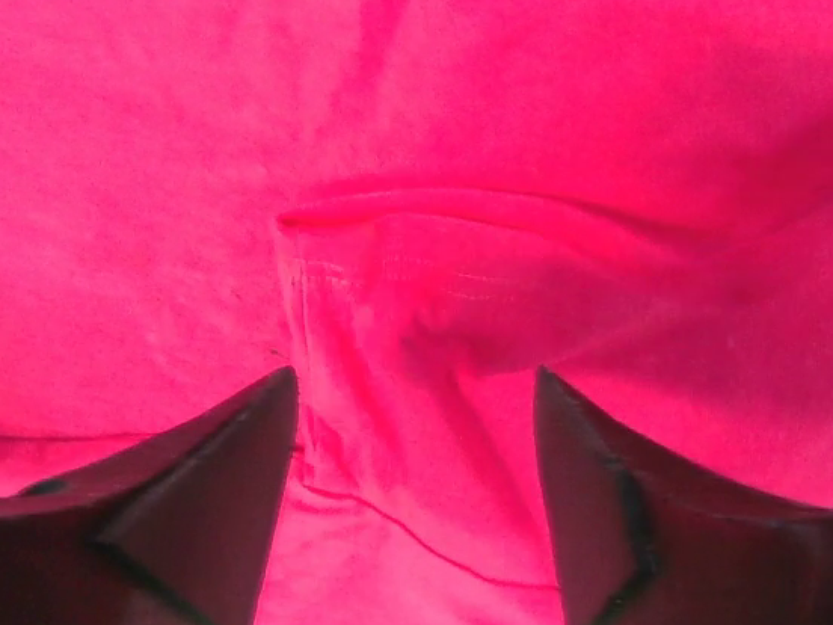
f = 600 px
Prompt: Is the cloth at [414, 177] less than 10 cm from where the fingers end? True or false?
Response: True

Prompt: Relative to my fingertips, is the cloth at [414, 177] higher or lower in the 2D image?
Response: Higher

